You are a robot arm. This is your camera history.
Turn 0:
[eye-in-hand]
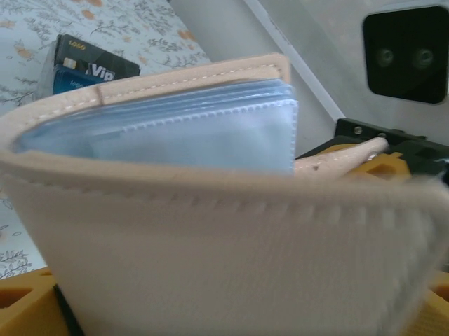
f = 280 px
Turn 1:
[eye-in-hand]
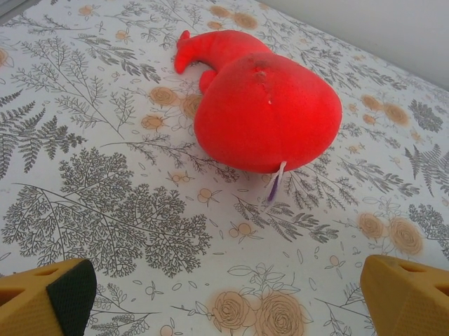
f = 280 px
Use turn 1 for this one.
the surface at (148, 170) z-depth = 10.0 inches
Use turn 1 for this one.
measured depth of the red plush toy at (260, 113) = 8.1 inches
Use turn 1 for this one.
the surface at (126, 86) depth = 11.7 inches
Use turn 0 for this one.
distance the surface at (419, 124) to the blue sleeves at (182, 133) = 5.0 inches
